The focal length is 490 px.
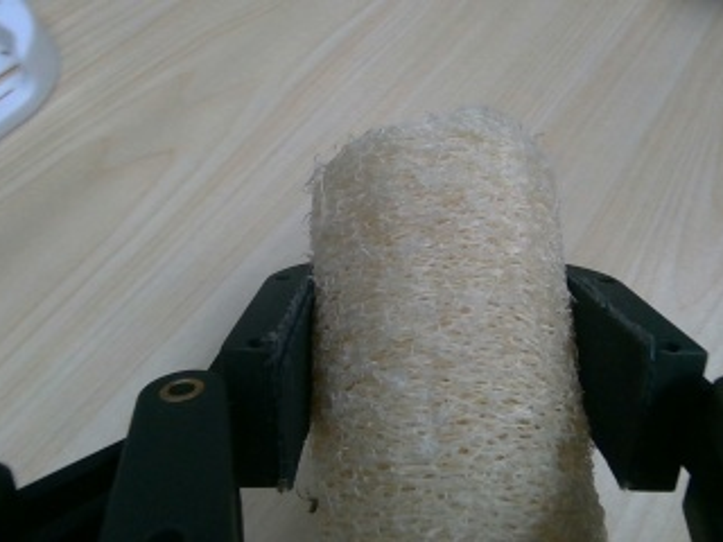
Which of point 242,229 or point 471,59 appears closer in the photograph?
point 242,229

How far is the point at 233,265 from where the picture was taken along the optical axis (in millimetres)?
155

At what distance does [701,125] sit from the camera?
181mm

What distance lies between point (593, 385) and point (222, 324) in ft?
0.348

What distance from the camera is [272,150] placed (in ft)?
0.569

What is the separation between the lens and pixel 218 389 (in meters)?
0.067

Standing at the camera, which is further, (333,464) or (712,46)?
(712,46)

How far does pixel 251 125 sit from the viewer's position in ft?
0.585

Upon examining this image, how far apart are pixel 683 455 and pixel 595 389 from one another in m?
0.014

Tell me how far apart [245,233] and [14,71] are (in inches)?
4.29

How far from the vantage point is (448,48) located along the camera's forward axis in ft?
0.644

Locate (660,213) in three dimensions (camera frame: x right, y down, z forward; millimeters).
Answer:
(105, -20, 164)

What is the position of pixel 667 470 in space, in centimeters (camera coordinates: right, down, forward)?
(4.4, 2.9, 6.7)

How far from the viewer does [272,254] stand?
157 mm

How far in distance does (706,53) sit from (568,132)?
3.24 inches

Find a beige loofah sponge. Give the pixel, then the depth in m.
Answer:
[437, 373], 0.061 m

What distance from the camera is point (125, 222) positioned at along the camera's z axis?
16.1 centimetres

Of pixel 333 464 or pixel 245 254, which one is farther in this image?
pixel 245 254
